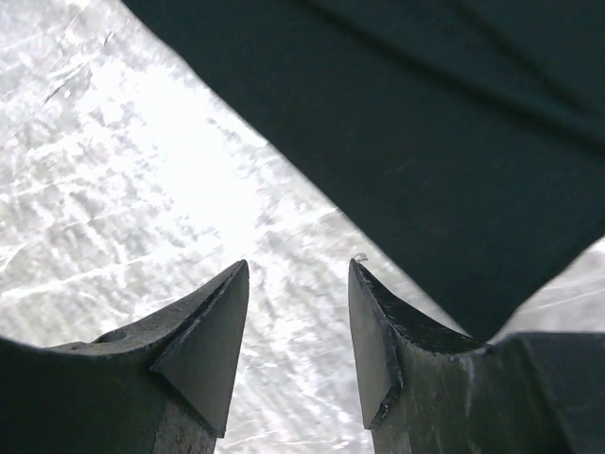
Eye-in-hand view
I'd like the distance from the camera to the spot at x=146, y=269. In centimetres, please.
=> The depth of the spot at x=146, y=269 is 27.7 centimetres.
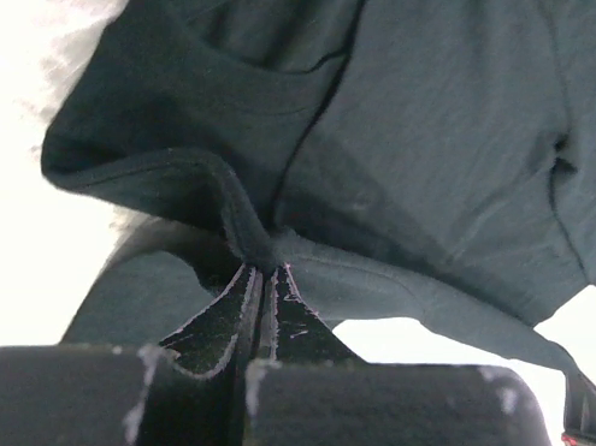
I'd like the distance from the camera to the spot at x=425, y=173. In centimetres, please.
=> The depth of the spot at x=425, y=173 is 30.2 centimetres.
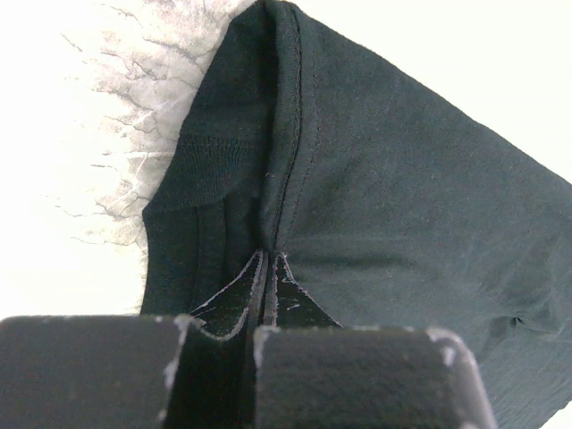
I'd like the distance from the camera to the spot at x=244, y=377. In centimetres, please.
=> The depth of the spot at x=244, y=377 is 6.1 centimetres.
